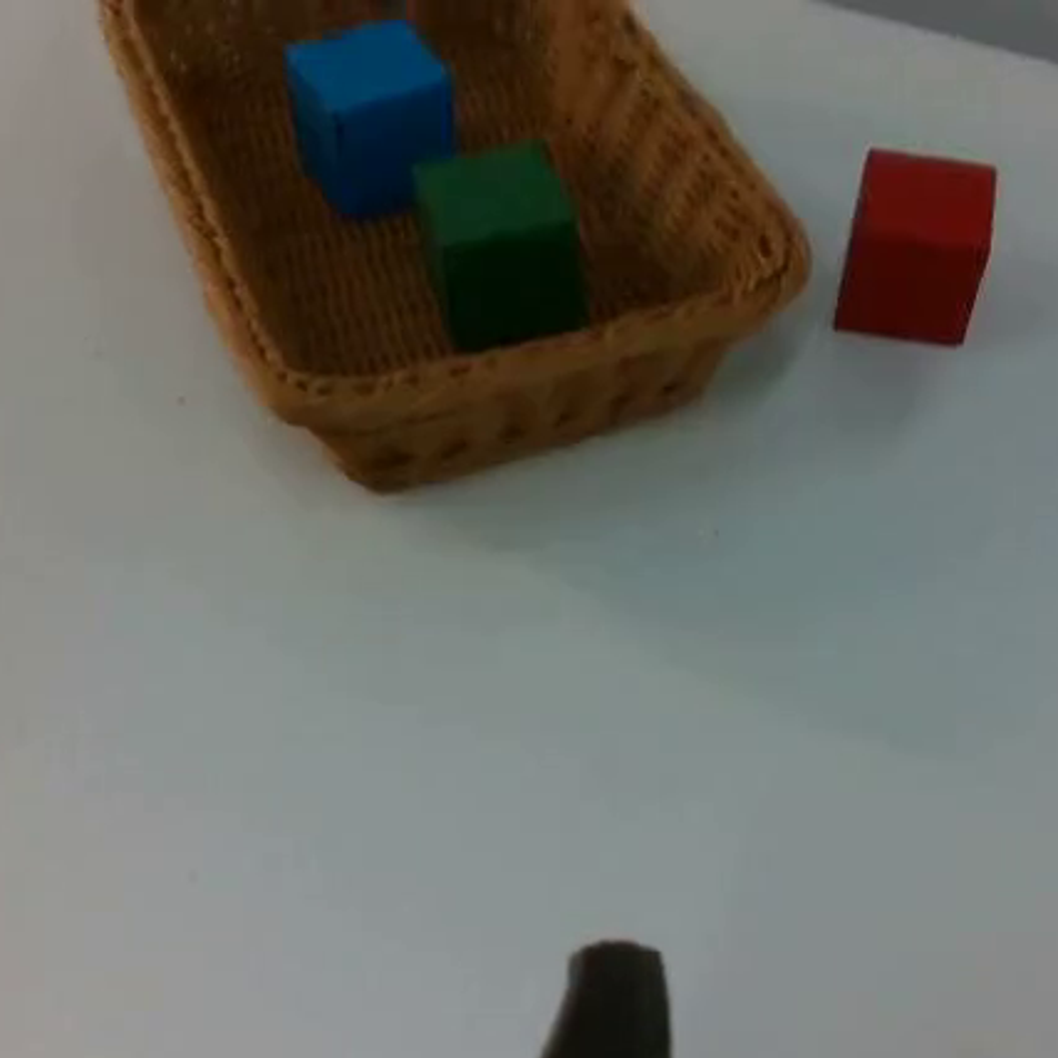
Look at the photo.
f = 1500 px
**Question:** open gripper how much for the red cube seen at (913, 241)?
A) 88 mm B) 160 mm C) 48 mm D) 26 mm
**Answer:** C

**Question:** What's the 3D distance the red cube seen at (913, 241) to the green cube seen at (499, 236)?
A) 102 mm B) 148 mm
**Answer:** B

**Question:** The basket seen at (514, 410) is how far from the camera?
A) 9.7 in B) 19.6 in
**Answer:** B

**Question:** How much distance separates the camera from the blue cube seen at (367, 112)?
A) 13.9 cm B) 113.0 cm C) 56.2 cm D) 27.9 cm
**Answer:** C

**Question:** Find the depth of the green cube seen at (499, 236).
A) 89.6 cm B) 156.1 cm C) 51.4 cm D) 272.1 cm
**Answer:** C

